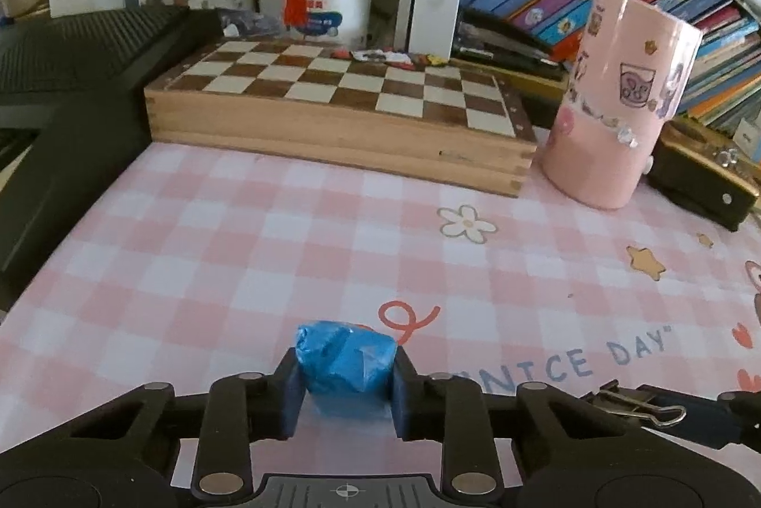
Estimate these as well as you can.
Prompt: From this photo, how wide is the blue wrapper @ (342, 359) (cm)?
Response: 3 centimetres wide.

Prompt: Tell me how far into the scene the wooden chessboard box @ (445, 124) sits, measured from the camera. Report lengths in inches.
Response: I'd say 10 inches.

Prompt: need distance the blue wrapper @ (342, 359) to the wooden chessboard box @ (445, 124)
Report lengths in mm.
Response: Somewhere around 191 millimetres.

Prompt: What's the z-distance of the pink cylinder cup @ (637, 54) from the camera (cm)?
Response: It's 22 centimetres away.

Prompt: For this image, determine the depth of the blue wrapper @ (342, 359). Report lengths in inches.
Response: It's roughly 5 inches from the lens.

